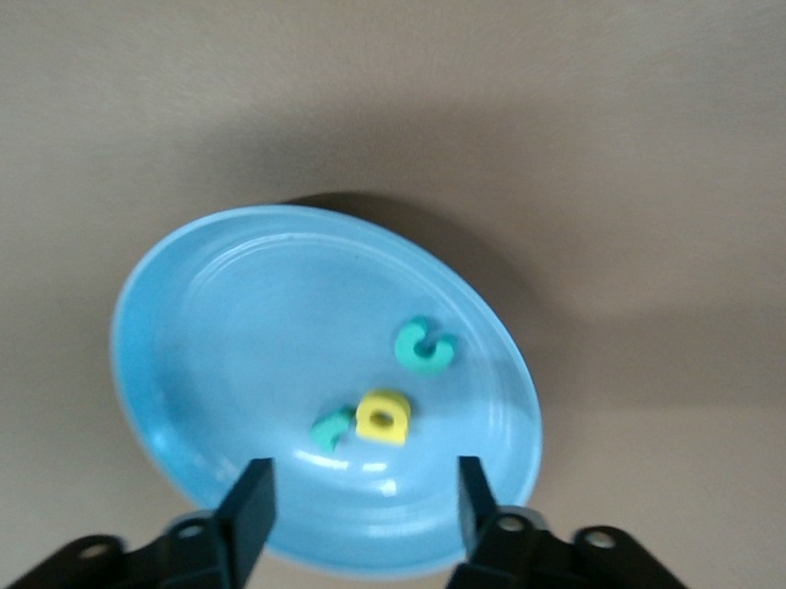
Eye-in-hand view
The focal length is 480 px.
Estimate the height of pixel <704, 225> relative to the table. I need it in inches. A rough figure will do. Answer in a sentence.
Its height is 0 inches.

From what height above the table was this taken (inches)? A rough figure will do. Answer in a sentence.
The camera is at 7 inches.

